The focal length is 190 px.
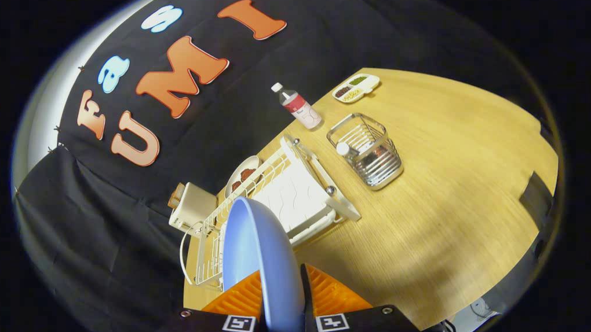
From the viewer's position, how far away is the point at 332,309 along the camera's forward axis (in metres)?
0.07

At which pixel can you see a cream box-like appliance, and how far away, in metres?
(192,205), 0.552 metres

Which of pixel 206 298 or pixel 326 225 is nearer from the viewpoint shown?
pixel 326 225

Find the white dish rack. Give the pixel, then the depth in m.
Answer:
(279, 199), 0.447 m

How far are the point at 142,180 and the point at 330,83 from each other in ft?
3.46

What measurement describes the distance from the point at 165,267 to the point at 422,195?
1044 millimetres

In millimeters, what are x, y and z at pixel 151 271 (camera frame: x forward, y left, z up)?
(559, 682, -545)

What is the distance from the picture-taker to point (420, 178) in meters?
0.26

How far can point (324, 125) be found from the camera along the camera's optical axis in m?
0.56

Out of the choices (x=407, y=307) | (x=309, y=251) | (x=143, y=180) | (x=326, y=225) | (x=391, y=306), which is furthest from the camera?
(x=143, y=180)

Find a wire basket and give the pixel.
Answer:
(366, 150)

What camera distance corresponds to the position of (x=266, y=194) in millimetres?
498

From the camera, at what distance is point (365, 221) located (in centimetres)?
27.6

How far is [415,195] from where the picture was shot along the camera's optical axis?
0.24 meters

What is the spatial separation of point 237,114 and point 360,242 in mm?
687

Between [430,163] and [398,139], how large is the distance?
9.8 centimetres

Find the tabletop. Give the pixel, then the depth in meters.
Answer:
(447,205), 0.199 meters

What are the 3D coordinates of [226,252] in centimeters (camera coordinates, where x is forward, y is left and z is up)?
(21.8, 9.2, -13.1)

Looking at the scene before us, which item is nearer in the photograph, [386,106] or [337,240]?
[337,240]

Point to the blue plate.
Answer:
(256, 262)

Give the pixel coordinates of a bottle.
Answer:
(298,106)

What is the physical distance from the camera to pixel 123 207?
637mm

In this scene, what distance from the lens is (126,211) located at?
644 mm
